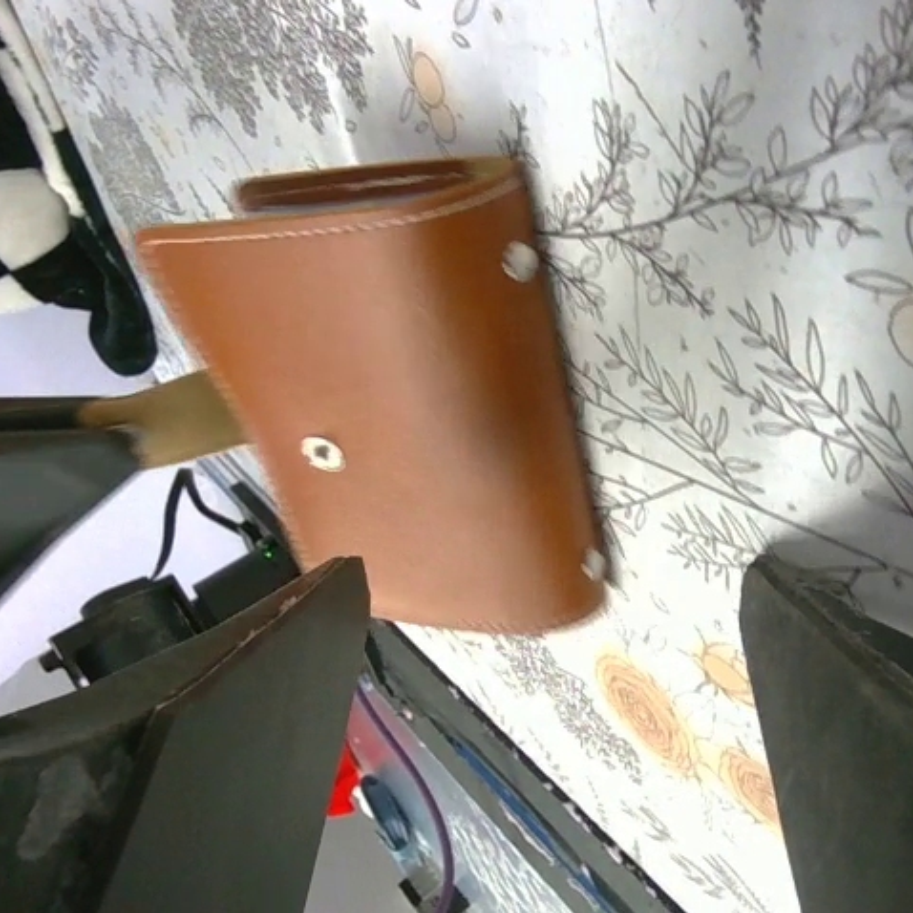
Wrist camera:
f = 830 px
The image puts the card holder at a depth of 14 cm.
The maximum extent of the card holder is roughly 10 cm.
